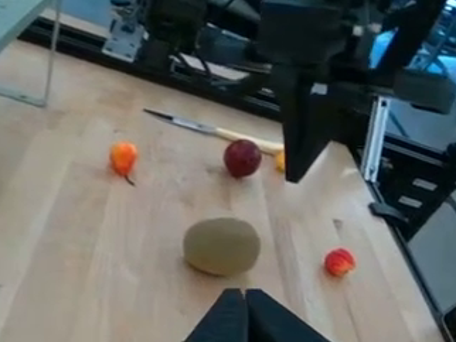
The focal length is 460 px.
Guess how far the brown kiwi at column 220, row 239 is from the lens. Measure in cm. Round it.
Estimated at 42 cm.

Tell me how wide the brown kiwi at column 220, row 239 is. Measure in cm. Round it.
That'd be about 7 cm.

